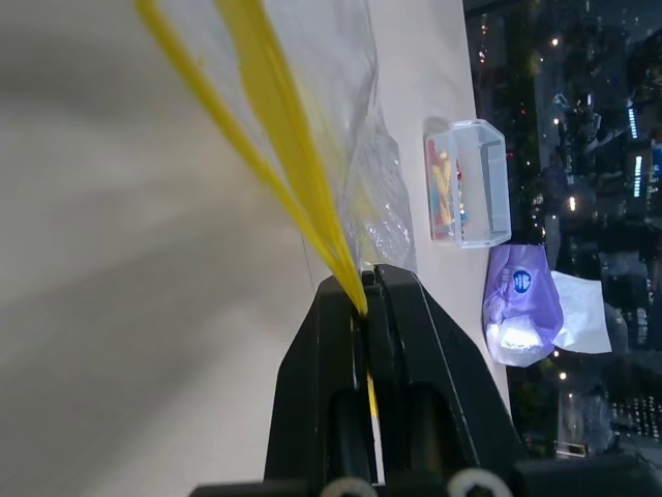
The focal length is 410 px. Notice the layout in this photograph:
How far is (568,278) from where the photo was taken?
51.8cm

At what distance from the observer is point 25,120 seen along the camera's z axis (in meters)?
0.088

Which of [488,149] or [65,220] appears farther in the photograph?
[488,149]

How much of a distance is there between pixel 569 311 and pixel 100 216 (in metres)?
0.518

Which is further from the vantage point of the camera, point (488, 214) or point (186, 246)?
point (488, 214)

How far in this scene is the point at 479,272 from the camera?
46.2 centimetres

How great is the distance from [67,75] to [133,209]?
36mm

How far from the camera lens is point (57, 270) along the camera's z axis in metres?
0.093

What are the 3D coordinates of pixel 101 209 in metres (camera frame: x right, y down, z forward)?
(-0.059, -0.010, 0.103)

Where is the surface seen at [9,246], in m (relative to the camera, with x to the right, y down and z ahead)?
(-0.070, 0.000, 0.086)

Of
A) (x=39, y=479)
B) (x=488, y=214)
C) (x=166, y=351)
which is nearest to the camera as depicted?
(x=39, y=479)

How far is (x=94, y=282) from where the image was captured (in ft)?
0.330

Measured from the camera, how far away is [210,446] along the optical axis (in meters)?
0.128

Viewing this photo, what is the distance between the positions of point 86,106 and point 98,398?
7.4 cm

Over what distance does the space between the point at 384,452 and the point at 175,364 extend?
0.257ft

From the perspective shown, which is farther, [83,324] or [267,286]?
[267,286]

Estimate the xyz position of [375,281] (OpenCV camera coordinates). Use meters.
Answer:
(0.009, 0.007, 0.081)

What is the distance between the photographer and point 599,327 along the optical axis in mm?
468

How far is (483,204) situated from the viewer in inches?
15.85

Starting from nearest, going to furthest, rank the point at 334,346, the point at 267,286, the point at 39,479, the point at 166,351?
the point at 334,346 < the point at 39,479 < the point at 166,351 < the point at 267,286

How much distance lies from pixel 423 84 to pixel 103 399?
31.9 centimetres

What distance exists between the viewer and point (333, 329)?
70mm
